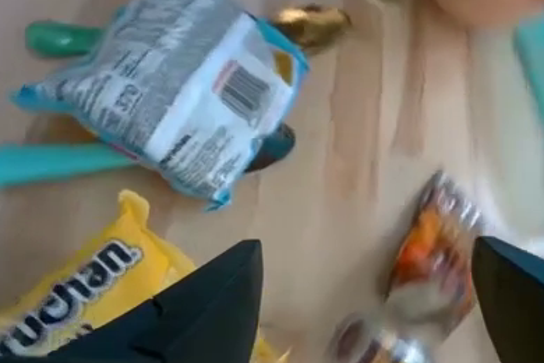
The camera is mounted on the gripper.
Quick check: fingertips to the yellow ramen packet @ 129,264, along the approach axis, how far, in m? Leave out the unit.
0.070
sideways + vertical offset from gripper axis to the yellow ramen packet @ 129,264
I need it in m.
left by 0.097; down by 0.042
